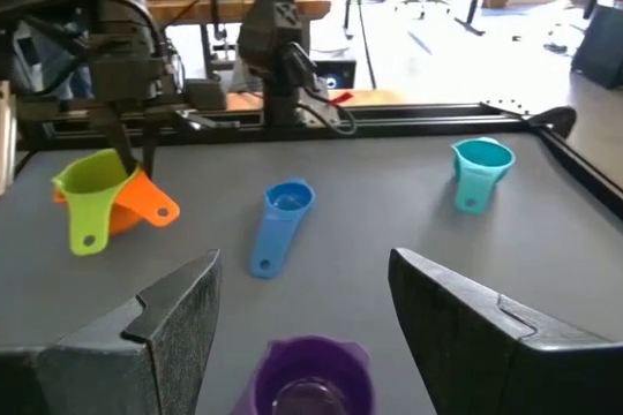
The remaining forward travel before the fingers are even with the purple cup at (310,379) is 0.108 m.
The gap between the jaw tips and the blue cup at (485,157) is about 0.438 m.
